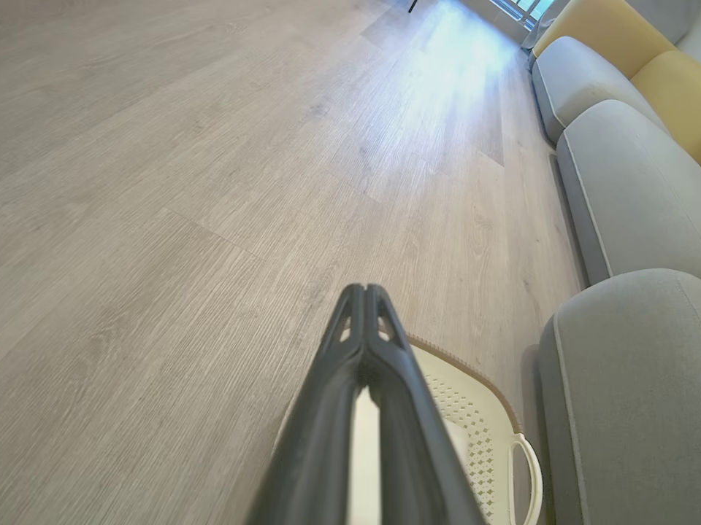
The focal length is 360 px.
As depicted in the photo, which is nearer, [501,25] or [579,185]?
[579,185]

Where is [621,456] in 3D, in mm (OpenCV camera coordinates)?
(366, 265, 453)

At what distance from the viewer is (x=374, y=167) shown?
93.3cm

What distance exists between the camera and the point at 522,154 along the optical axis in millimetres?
1466

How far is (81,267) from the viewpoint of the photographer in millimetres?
503

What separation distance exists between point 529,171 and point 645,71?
1.693m

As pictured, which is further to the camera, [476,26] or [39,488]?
[476,26]

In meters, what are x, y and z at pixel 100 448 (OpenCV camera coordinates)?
(-0.272, 0.203, 0.400)

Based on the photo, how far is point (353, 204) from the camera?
2.659 ft

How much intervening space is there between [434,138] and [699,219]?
76.8 centimetres

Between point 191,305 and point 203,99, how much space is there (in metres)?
0.512

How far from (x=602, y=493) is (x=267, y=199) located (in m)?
0.713

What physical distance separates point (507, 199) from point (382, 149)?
1.587 feet

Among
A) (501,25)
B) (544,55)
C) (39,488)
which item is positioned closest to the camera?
(39,488)

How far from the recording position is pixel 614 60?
222.8 cm

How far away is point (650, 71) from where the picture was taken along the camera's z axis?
2.083m

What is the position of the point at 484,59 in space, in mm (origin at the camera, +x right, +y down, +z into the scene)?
(827, -1263, 2100)

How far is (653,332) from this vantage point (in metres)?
0.496

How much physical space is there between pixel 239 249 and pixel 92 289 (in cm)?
20.9

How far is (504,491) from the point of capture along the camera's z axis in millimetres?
422

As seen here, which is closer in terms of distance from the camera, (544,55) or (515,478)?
(515,478)

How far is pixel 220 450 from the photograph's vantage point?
17.54 inches

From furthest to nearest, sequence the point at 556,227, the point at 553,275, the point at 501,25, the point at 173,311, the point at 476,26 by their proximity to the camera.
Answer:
the point at 501,25, the point at 476,26, the point at 556,227, the point at 553,275, the point at 173,311
